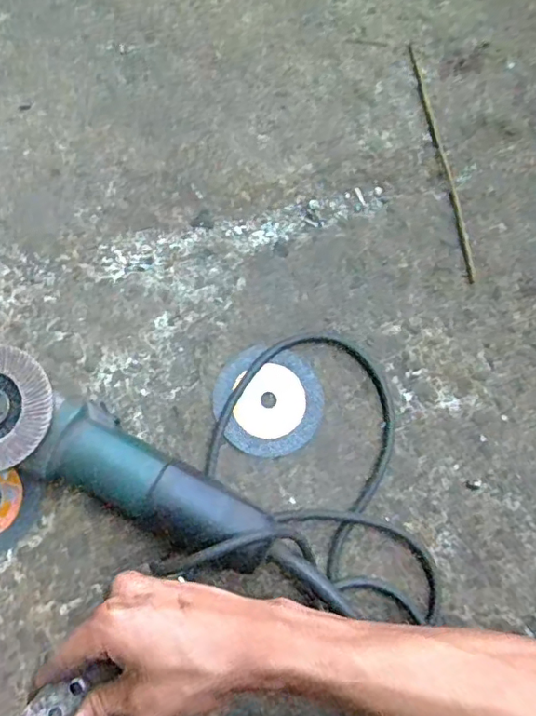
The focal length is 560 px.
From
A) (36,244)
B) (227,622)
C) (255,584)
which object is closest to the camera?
(227,622)

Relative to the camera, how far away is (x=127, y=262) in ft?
1.835

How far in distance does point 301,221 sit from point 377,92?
0.170 meters

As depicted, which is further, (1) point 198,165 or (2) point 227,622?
(1) point 198,165

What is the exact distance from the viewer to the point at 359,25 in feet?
2.005

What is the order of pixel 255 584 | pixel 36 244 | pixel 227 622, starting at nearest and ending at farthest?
pixel 227 622 < pixel 255 584 < pixel 36 244

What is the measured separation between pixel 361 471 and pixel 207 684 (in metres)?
0.260

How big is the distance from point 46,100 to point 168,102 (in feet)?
0.438

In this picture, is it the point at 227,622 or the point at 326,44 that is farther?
the point at 326,44

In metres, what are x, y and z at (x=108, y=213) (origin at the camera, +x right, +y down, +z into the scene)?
(-0.166, -0.150, 0.562)

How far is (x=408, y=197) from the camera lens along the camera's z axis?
0.583 m

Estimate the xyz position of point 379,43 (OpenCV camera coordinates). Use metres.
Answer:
(0.125, -0.353, 0.608)

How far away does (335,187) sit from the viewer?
58.6 cm

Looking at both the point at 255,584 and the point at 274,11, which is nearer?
the point at 255,584

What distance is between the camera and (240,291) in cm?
55.1

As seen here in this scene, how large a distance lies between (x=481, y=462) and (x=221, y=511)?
0.252 meters

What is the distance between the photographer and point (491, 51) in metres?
0.611

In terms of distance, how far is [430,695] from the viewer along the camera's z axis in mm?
307

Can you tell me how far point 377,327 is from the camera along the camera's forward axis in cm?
55.2

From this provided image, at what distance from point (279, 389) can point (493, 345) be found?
21.6 cm

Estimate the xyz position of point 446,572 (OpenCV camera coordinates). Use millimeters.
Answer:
(156, 188, 518)

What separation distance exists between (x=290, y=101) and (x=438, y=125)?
16.3 centimetres

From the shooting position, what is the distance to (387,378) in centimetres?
54.4
